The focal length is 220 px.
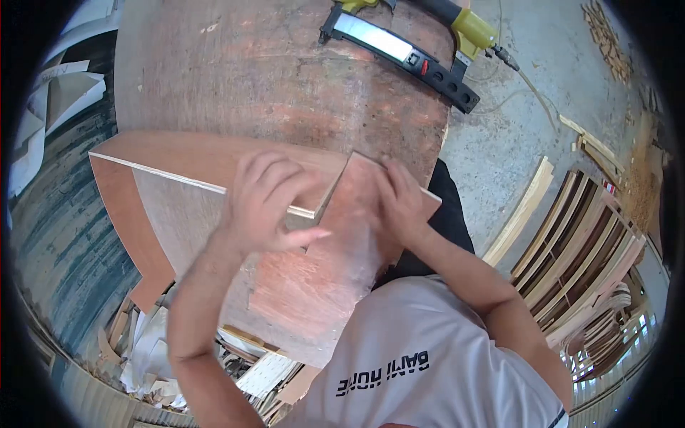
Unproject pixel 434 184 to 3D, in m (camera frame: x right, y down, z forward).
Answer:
(0.317, -0.108, 0.712)

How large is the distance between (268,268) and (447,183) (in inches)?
29.15

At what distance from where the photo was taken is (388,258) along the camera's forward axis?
1.755ft

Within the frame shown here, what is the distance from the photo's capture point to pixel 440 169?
2.856ft

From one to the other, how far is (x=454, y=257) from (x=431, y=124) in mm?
240

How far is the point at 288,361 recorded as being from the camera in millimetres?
1731

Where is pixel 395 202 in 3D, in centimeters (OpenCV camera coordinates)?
(8.8, -2.2, 36.5)

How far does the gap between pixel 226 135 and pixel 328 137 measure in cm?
25.0

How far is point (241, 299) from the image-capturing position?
0.904 meters

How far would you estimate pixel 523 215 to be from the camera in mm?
1088

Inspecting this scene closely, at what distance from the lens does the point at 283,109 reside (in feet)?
1.258

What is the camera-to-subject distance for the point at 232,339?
4.484 feet

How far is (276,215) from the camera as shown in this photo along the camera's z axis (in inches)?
8.68

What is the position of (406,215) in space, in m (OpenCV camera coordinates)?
(0.107, -0.001, 0.365)

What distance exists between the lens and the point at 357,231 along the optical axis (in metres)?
0.487

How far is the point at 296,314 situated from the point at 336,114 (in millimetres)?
748

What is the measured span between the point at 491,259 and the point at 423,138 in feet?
4.639
